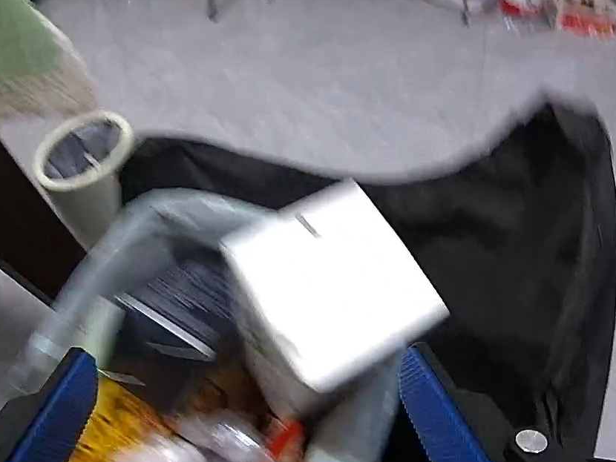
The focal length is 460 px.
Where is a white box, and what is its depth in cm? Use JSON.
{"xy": [333, 294], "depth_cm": 19.1}
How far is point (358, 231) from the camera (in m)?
0.205
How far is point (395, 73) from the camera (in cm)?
130.5
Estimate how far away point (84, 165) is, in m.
0.954
